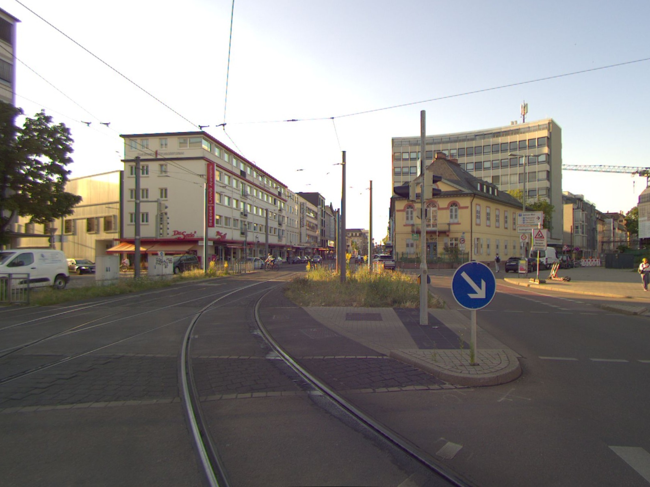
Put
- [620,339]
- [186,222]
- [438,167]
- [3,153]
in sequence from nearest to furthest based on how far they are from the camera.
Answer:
[620,339] → [3,153] → [186,222] → [438,167]

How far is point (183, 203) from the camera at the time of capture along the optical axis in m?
48.8

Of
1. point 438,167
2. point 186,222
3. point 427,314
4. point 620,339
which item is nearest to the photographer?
point 620,339

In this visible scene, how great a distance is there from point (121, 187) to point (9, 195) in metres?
24.2

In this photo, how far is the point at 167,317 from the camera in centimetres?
980

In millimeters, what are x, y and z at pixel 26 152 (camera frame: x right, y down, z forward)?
(-18978, -5565, 26141)

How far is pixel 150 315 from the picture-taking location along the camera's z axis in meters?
9.96

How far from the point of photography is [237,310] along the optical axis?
11.0m

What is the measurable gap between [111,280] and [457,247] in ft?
116

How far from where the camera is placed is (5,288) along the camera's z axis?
13.4 m

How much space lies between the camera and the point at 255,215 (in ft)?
224

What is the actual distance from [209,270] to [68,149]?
12953 millimetres

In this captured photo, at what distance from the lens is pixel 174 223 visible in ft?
160

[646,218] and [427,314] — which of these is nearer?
[427,314]

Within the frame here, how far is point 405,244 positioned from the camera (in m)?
52.3

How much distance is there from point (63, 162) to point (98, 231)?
2696 cm

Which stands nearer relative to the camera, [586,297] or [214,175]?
[586,297]

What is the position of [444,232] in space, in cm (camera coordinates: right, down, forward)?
(1512, -130, 4994)

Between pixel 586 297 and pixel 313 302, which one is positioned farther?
pixel 586 297

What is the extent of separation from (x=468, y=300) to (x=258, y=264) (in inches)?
1757

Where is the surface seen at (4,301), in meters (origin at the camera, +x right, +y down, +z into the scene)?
(-9.72, 1.70, 12.44)

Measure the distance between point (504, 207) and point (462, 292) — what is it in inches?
2354

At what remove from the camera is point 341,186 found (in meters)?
19.9
